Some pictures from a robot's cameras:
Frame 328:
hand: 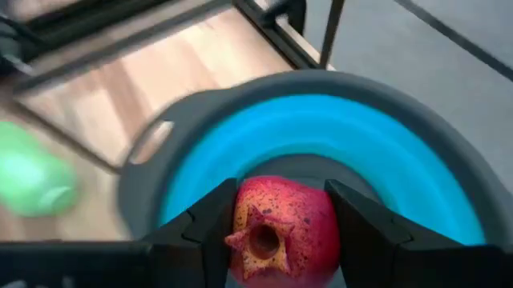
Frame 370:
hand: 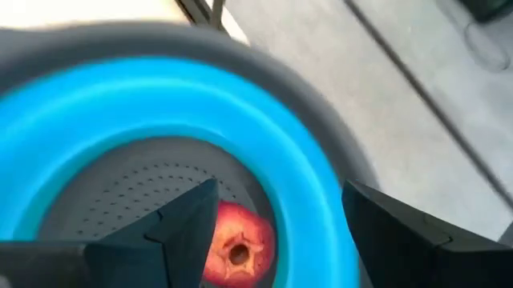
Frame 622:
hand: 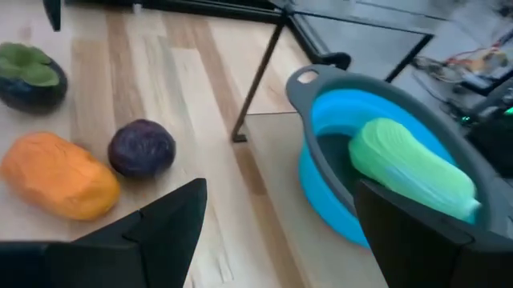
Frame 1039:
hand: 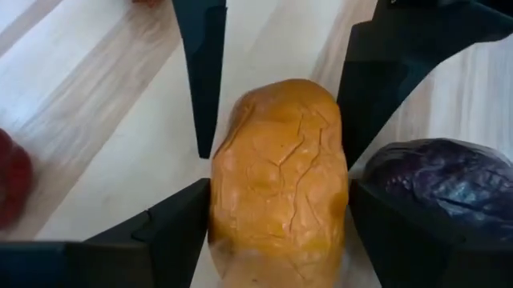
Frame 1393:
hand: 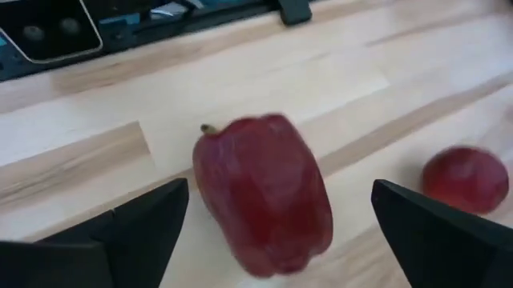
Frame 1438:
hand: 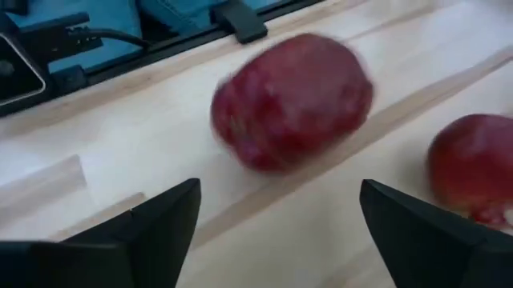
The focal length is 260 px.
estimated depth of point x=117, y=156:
15.7 cm
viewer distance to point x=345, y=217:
13.5 cm
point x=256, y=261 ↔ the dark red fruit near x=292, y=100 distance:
7.7 cm
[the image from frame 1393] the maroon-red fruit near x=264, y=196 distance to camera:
12.0 cm
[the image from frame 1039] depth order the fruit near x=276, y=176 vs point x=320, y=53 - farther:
point x=320, y=53
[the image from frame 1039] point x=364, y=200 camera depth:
9.3 cm
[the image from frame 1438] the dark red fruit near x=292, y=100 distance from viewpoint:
10.7 cm
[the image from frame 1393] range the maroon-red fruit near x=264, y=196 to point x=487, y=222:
7.7 cm
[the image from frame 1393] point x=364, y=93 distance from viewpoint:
21.2 cm
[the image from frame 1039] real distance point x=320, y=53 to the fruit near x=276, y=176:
12.4 cm
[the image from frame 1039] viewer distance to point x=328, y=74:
17.0 cm
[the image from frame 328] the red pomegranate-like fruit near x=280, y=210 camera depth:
7.8 cm
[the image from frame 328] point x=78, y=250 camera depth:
3.5 cm
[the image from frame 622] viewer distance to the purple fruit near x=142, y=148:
24.3 cm
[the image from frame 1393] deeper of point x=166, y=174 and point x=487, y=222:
point x=166, y=174
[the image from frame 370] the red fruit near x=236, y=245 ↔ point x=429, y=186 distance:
145.7 cm
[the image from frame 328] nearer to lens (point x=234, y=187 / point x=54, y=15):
point x=234, y=187
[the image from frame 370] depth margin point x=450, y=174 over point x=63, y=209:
122.8 cm
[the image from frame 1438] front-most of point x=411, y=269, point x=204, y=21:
point x=411, y=269
